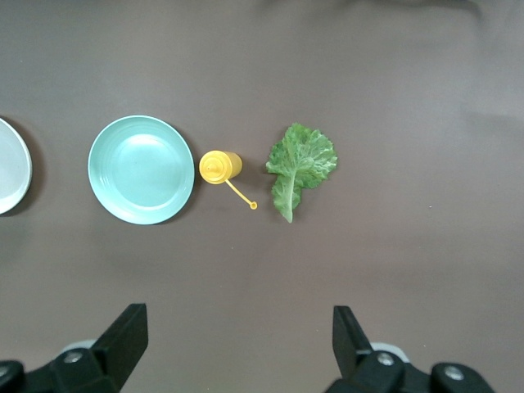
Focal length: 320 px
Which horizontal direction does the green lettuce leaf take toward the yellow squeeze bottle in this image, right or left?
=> left
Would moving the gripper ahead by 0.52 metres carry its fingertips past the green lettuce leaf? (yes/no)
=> yes
